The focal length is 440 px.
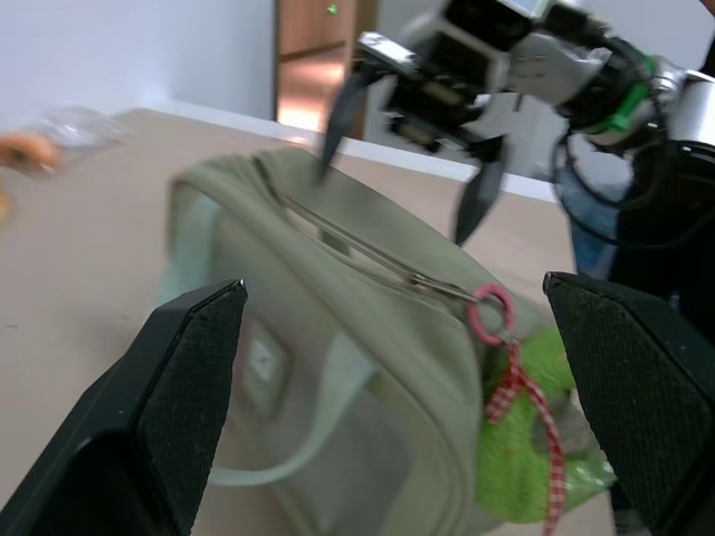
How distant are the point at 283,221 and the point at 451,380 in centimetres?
10.7

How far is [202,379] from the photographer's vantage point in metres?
0.076

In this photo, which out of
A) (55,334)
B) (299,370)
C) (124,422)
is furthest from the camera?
(55,334)

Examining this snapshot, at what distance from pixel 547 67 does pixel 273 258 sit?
221 mm

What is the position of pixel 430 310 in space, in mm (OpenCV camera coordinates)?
(31, 17, 186)

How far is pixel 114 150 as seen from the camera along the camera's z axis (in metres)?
0.662

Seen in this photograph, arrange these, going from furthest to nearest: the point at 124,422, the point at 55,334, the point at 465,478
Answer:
the point at 55,334 > the point at 465,478 > the point at 124,422

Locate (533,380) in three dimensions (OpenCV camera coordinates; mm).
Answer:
(68, 43, 172)

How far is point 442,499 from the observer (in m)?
0.165

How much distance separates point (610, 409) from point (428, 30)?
0.241 meters

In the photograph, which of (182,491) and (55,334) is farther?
(55,334)

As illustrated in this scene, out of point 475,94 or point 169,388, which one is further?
point 475,94

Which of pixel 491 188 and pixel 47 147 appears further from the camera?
pixel 47 147

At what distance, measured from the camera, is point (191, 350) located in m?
0.073

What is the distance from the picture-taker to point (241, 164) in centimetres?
23.8

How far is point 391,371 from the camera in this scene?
0.169 meters

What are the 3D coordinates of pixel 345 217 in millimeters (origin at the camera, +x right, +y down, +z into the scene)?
(-6, -28, 238)

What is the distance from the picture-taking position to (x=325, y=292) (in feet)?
0.617

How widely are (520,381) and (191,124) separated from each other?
789mm

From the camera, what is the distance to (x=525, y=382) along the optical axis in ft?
0.558

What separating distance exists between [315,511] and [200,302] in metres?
0.176

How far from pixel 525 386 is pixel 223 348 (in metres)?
0.127

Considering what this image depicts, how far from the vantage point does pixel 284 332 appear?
209 mm
